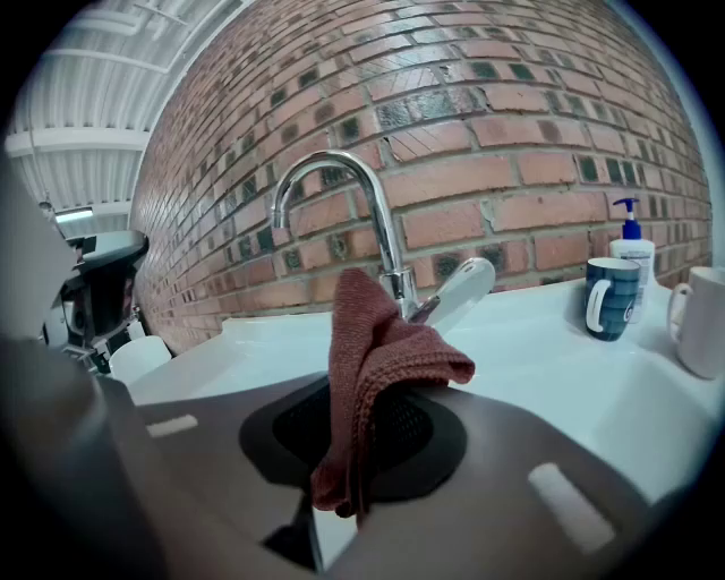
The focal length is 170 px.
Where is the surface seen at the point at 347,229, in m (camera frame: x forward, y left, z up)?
(0.265, 0.023, 0.092)

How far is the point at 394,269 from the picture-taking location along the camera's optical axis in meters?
0.186

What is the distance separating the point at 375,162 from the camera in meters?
0.224

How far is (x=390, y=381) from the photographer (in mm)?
75

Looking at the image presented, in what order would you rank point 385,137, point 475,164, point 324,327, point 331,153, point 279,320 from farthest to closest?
point 279,320
point 324,327
point 385,137
point 475,164
point 331,153

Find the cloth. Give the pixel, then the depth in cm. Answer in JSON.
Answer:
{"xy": [380, 375], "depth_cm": 7.7}

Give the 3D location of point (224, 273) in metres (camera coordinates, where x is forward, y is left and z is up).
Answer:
(0.401, 0.380, 0.036)

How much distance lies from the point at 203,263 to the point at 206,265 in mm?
28

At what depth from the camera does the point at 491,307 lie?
8.57 inches

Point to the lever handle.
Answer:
(461, 293)

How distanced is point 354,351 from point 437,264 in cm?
19.8

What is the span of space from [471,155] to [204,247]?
2.256ft

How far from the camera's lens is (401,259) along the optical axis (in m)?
0.187

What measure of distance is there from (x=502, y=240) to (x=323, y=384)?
0.890ft

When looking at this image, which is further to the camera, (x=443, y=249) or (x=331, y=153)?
(x=443, y=249)

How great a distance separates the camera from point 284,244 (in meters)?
0.310

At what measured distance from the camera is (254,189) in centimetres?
30.3

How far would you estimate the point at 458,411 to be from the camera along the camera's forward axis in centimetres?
5.1

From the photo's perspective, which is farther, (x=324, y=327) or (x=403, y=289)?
(x=324, y=327)
